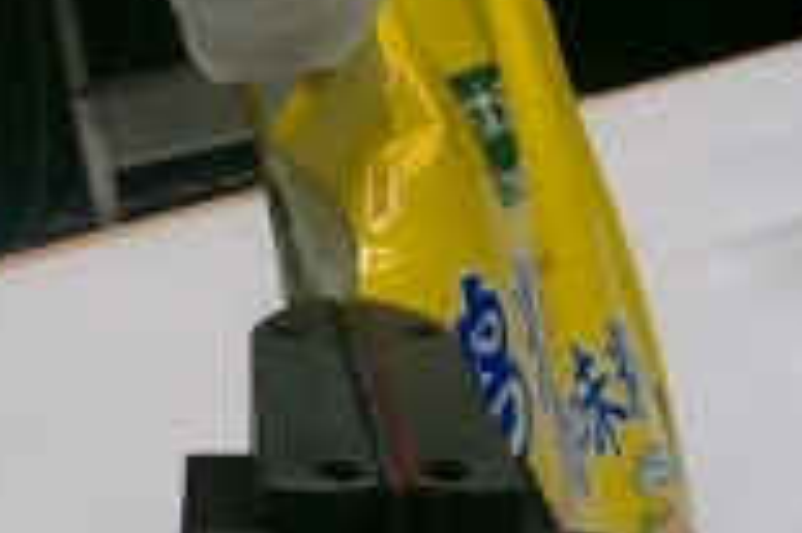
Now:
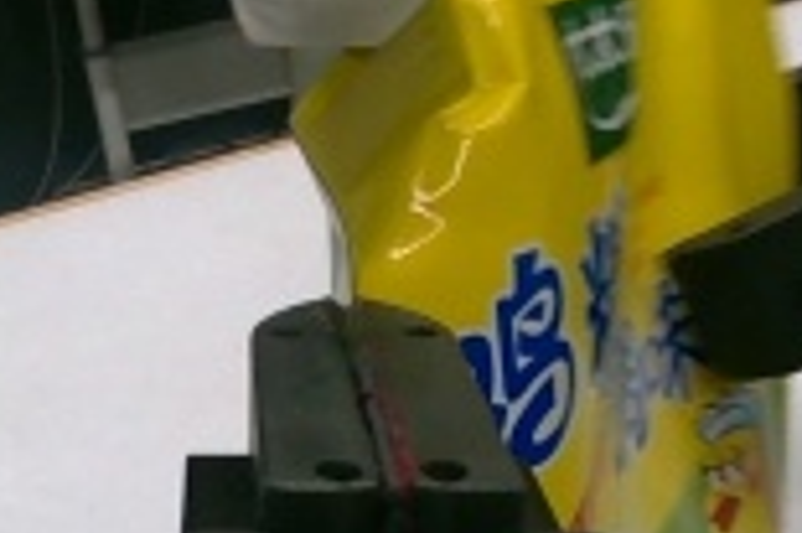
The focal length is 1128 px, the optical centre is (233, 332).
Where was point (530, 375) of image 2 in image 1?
moved
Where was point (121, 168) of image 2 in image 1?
[106, 206]
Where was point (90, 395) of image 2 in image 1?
[62, 451]
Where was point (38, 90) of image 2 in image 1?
[24, 129]
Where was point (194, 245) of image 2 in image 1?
[169, 297]
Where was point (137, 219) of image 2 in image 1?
[113, 269]
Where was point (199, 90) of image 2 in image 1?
[184, 130]
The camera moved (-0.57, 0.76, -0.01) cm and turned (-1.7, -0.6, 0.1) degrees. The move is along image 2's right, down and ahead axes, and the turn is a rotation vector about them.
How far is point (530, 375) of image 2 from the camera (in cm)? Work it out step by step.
Match in image 1: it moved, so can't triangulate
Estimated depth ≈ 11.7 cm
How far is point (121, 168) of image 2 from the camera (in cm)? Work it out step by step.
Match in image 1: (106, 206)
Lens distortion: small
Without the rotation = (106, 206) rotated by (1.7, 0.6, -0.1) degrees = (117, 172)
Disparity in x = 117 − 121 = -4 px, too small to triangulate
Estimated depth ≈ 178.4 cm
